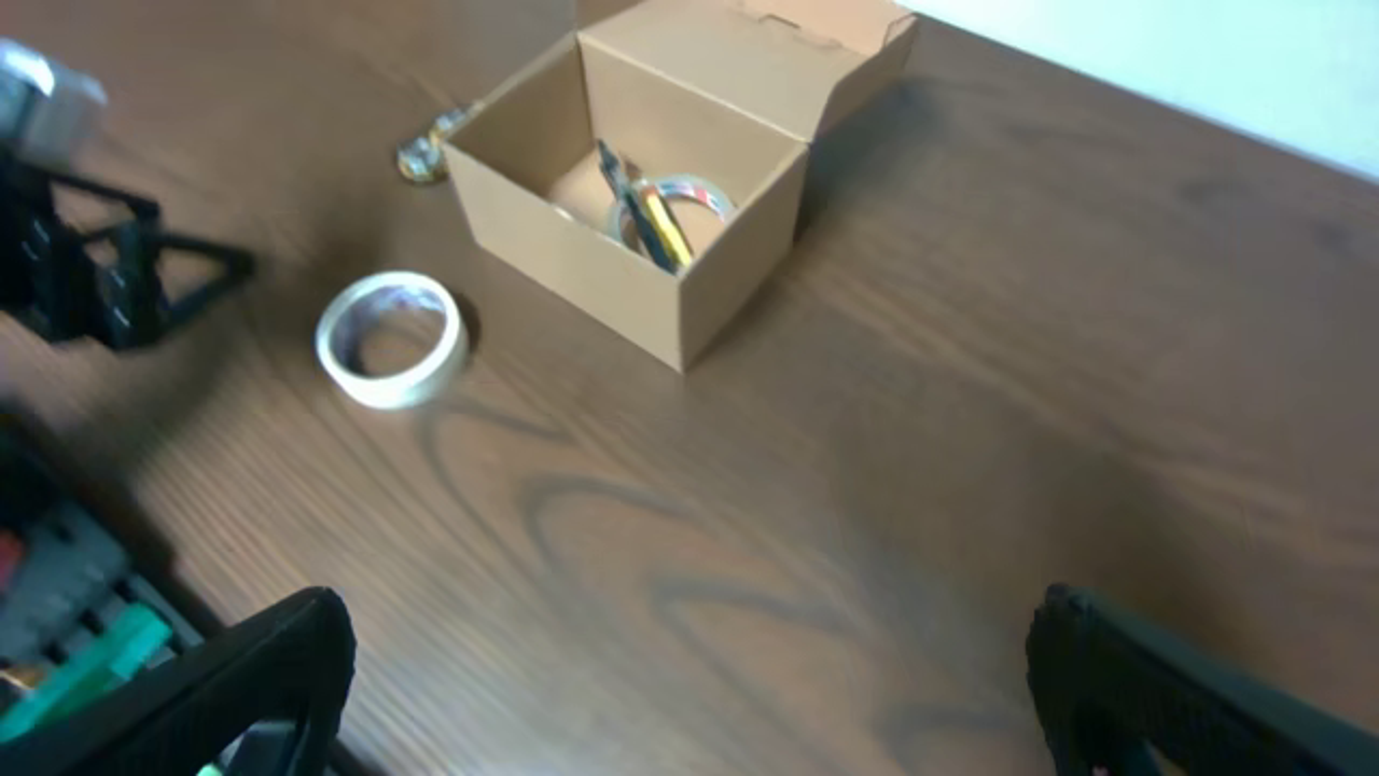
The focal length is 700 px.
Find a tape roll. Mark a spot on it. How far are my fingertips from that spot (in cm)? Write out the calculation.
Where the fingertips would meet: pixel (681, 642), depth: about 9.5 cm
Tape roll: pixel (391, 292), depth: about 48.3 cm
Ahead = object depth - fingertip depth = 48.3 - 9.5 = 38.8 cm
Right of the fingertips: about -20.2 cm
Down from the fingertips: about -9.9 cm
Distance = sqrt(ahead^2 + right^2 + down^2) = sqrt(38.8^2 + (-20.2)^2 + (-9.9)^2) = 44.8 cm
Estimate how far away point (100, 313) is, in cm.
35.0
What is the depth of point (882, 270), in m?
0.50
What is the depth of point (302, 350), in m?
0.48
